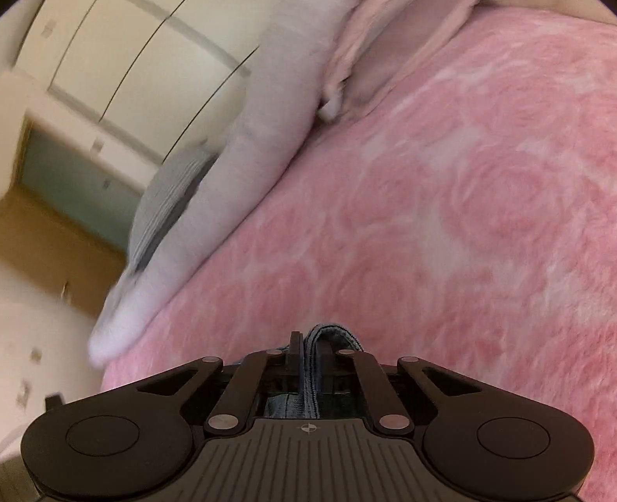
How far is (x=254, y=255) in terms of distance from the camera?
18.87 inches

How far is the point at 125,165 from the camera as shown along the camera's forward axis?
5.737 feet

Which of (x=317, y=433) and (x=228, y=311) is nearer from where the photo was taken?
(x=317, y=433)

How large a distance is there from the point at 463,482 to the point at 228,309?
18.09 inches

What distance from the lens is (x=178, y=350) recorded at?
545 millimetres

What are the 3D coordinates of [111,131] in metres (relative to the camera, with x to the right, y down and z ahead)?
(-1.356, -0.853, 1.563)

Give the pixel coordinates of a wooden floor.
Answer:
[48, 247]

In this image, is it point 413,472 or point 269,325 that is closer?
point 413,472

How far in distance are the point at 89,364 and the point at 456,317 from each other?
7.953 ft

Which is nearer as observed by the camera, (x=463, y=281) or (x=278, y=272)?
(x=463, y=281)

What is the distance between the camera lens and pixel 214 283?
55.2 centimetres

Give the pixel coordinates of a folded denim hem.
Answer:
(332,335)

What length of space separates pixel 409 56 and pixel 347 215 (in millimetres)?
310

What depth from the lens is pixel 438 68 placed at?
13.71 inches

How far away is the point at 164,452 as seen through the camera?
4.2cm

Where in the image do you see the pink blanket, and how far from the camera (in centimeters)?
(465,231), 22.2 centimeters

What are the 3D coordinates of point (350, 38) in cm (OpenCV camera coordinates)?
(6.5, -33.3, 36.5)

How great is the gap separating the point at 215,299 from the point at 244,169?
241 mm

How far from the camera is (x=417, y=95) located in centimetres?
36.0

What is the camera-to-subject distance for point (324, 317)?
30.0cm
